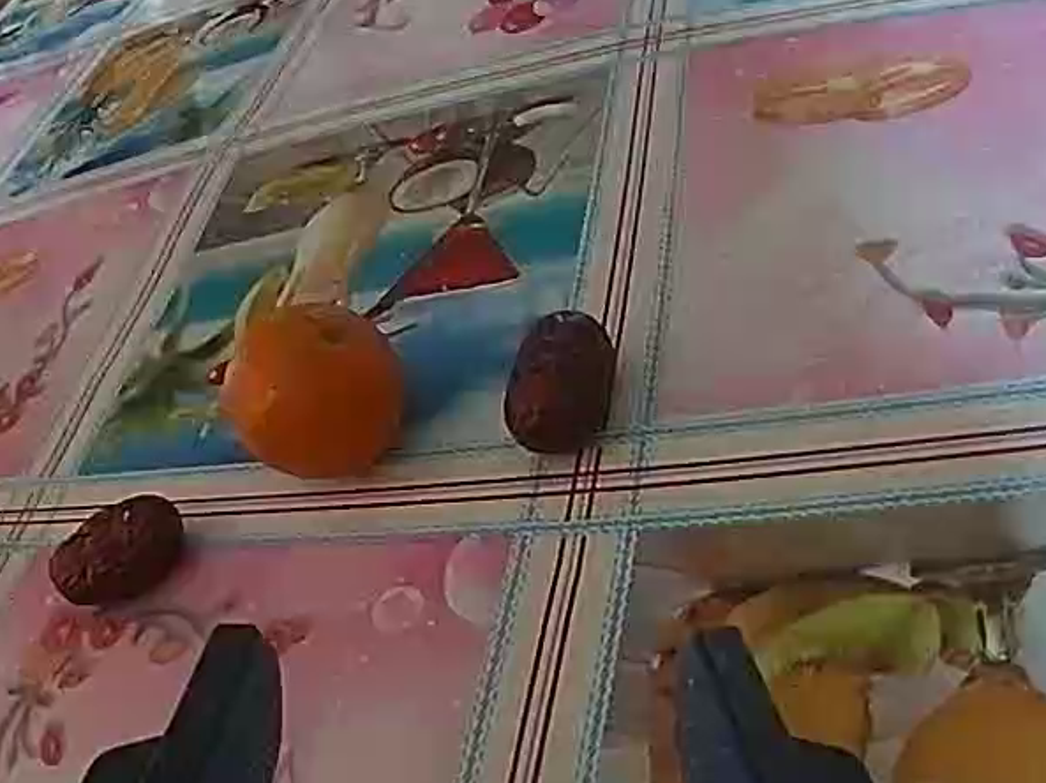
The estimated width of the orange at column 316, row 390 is 0.037 metres.
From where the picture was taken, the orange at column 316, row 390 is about 0.204 metres away.
